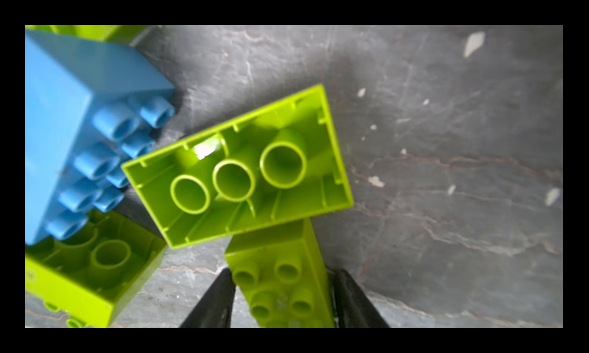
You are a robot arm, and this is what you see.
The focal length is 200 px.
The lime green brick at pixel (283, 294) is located 2.0 centimetres from the end effector's fingertips.
